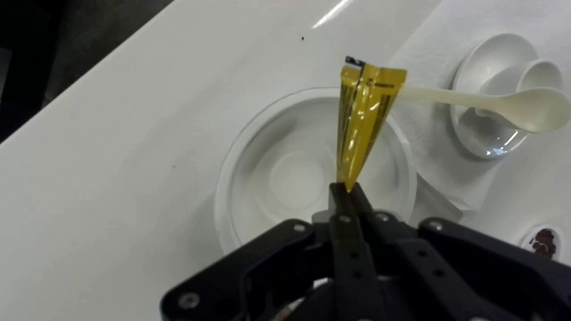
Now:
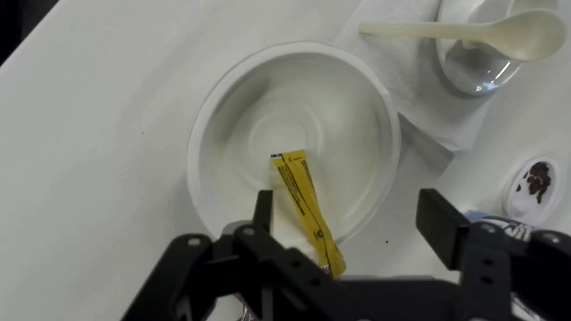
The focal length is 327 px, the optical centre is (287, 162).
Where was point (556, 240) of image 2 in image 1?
on the gripper
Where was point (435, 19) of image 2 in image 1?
[450, 87]
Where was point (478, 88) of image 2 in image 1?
[488, 152]
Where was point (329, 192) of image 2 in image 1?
hidden
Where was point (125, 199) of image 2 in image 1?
[147, 217]
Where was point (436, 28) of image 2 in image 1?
[451, 95]
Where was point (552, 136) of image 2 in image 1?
[556, 208]
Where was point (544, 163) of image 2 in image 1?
[549, 230]
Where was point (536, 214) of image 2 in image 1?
hidden
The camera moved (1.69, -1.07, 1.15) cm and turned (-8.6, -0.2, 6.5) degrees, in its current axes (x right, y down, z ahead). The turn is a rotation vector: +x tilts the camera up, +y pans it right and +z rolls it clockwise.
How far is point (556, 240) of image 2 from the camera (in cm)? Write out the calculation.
Match in image 1: it moves with the camera, so can't triangulate
Estimated depth ≈ 11.0 cm
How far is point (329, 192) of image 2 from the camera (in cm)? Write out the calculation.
Match in image 1: hidden, so can't triangulate
Estimated depth ≈ 27.8 cm
